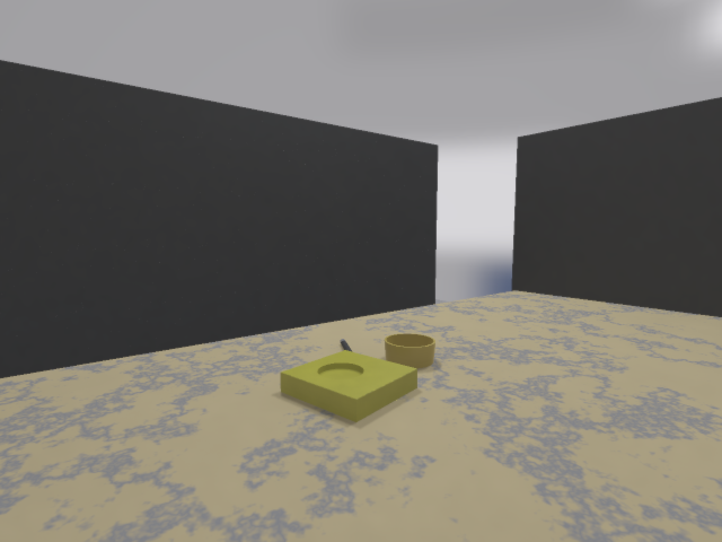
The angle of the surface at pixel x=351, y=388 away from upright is 90°.
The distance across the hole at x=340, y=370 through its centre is 5 centimetres.
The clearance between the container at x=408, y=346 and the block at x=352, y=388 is 4 centimetres.
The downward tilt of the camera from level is 6°.
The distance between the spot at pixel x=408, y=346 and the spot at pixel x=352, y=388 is 20 centimetres.
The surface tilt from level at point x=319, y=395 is 90°.
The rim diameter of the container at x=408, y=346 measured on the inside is 6 centimetres.
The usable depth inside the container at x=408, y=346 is 2 centimetres.
